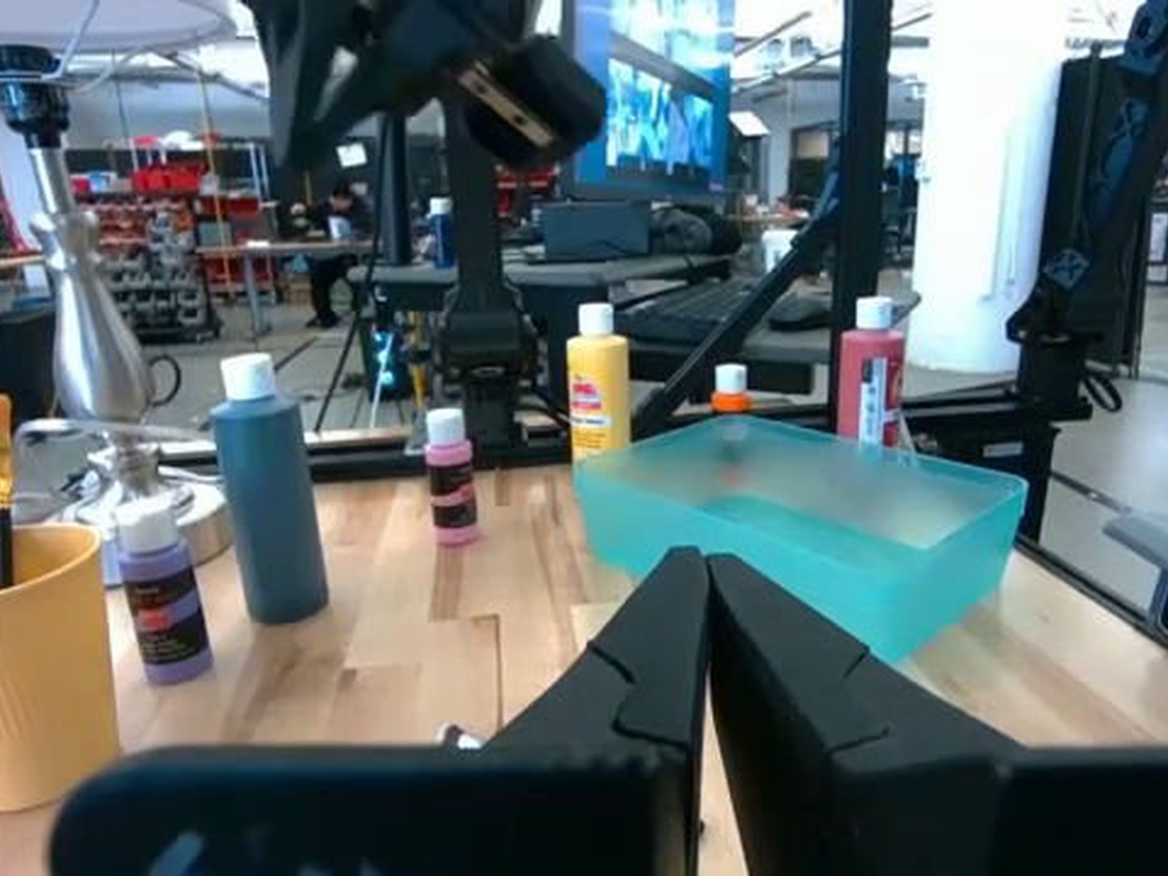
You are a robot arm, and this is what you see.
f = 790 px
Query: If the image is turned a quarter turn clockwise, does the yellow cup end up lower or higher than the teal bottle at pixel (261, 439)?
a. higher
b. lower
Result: a
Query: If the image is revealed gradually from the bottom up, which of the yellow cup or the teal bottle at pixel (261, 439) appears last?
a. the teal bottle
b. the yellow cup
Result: a
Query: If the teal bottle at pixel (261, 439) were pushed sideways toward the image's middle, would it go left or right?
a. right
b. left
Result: a
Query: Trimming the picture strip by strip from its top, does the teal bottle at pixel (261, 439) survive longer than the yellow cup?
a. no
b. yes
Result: a
